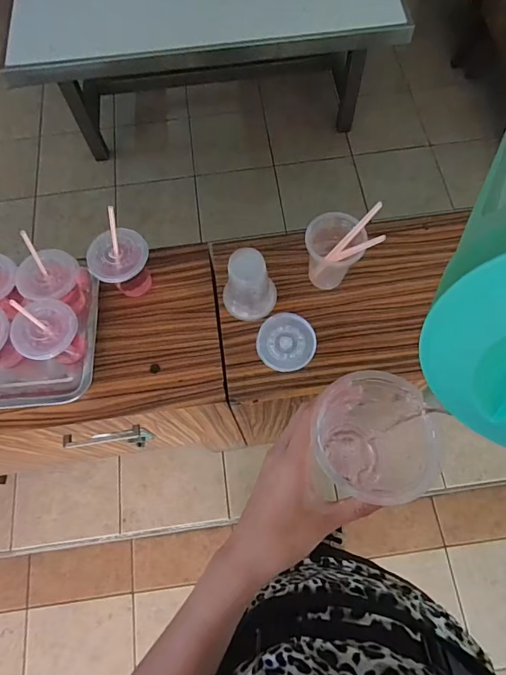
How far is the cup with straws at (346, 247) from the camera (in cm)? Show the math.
Edges: (331, 211), (331, 289)
Physical size ≈ 12.2 cm
Apparent size = 289 − 211 = 78 px
Focal length ≈ 420 px
Distance from the camera = focal length × physical size ÷ apparent size = 420 × 12.2 ÷ 78 = 65.7 cm
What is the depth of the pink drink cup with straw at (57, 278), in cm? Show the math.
Edges: (18, 267), (91, 291)
Physical size ≈ 11.8 cm
Apparent size = √((91 − 18)² + (291 − 267)²) = 77 px
Distance from the camera = focal length × physical size ÷ apparent size = 420 × 11.8 ÷ 77 = 64.4 cm
